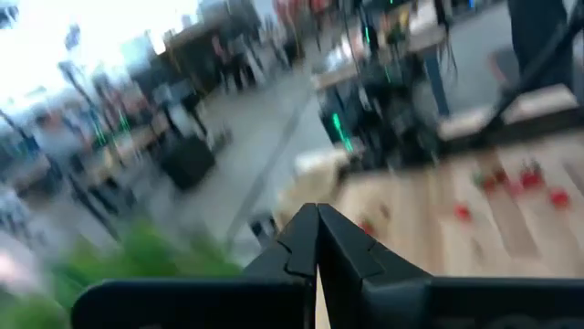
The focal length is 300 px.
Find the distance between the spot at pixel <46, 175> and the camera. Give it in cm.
approx. 354.2 centimetres
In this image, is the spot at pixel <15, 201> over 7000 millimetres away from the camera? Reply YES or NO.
NO
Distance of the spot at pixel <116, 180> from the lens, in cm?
approx. 368.1 centimetres
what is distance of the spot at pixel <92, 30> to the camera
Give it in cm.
approx. 394.9 centimetres
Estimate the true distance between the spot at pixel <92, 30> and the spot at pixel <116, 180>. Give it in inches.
approx. 82.2 inches
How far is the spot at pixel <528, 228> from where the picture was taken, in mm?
approx. 493 millimetres
